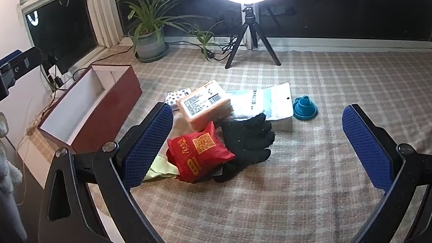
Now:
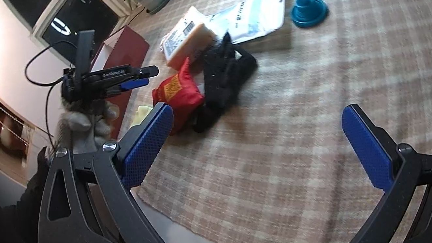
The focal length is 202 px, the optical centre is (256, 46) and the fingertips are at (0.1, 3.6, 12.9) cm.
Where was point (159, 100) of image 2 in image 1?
[184, 150]
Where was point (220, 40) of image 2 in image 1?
[236, 115]
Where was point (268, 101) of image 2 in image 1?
[280, 163]
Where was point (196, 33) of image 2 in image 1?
[222, 105]
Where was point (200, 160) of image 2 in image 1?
[223, 203]
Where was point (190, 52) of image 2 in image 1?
[212, 118]
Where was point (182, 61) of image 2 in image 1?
[206, 123]
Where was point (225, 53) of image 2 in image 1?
[262, 127]
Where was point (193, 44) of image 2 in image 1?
[216, 113]
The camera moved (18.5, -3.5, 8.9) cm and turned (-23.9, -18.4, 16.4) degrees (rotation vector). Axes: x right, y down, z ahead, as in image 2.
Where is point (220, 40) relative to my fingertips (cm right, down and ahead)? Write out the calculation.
In image 1: (236, 115)
Lens distortion: small
With the camera's turn undone = (236, 115) rotated by (23.9, 18.4, -16.4) degrees = (309, 23)
Shift in x = 309 - 220 = 89 px
Pixels from centre = 309 - 256 = 53 px
Depth = (focal length * move right - pixels from centre * move ahead) / shift = (202 * 18.5 - 53 * 8.9) / 89 = (3737 - 471.7) / 89 = 3265.3 / 89 = 36.7 cm
Right of the camera = (x - centre x) * depth / focal length = (220 - 256) * 36.7 / 202 = -6.5 cm
Down from the camera = (y - centre y) * depth / focal length = (40 - 46) * 36.7 / 202 = -1.1 cm
Offset = (right, down, depth) - fingertips = (-6.5, -1.1, 36.7) - (0.1, 3.6, 12.9) = (-6.6, -4.7, 23.8) cm
Would the fingertips close on that exact spot? no
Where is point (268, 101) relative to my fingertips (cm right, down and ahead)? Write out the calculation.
In image 1: (280, 163)
Lens distortion: too large to triangulate
Depth by eye: about 26.8 cm
Right of the camera: about 1.7 cm
Down from the camera: about 7.5 cm
Offset = (right, down, depth) - fingertips = (1.7, 7.5, 26.8) - (0.1, 3.6, 12.9) = (1.6, 3.9, 13.9) cm
Would the fingertips close on that exact spot? no
